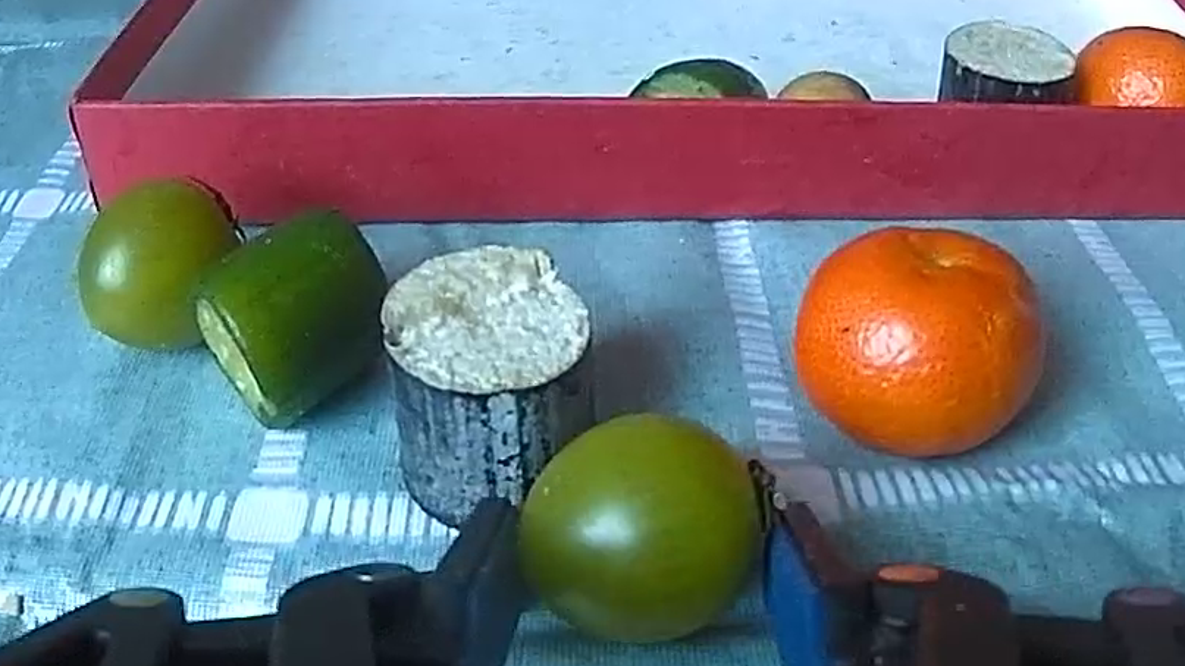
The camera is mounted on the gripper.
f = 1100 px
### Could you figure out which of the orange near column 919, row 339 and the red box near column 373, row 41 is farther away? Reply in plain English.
In terms of distance to the camera, between the orange near column 919, row 339 and the red box near column 373, row 41 the larger belongs to the red box.

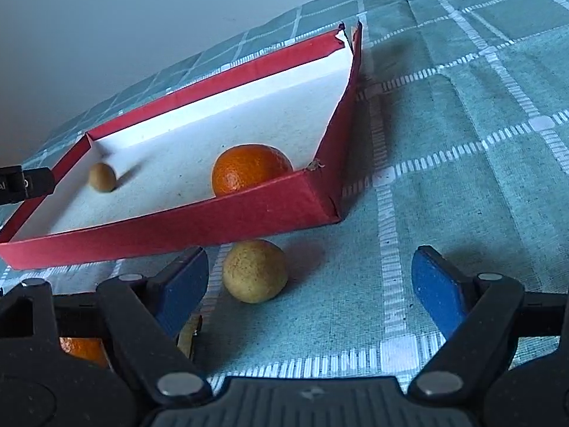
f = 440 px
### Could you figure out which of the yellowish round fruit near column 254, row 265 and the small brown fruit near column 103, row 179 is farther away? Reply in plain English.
In terms of distance to the camera, between the yellowish round fruit near column 254, row 265 and the small brown fruit near column 103, row 179 the larger belongs to the small brown fruit.

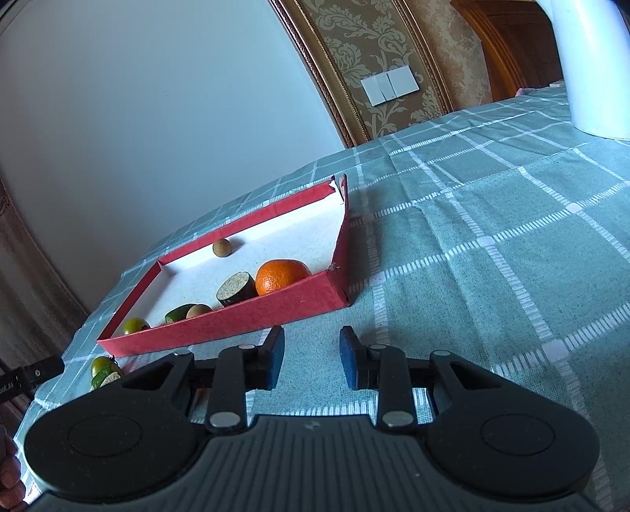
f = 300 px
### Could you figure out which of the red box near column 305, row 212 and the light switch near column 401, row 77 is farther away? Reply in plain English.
In terms of distance to the camera, between the red box near column 305, row 212 and the light switch near column 401, row 77 the larger belongs to the light switch.

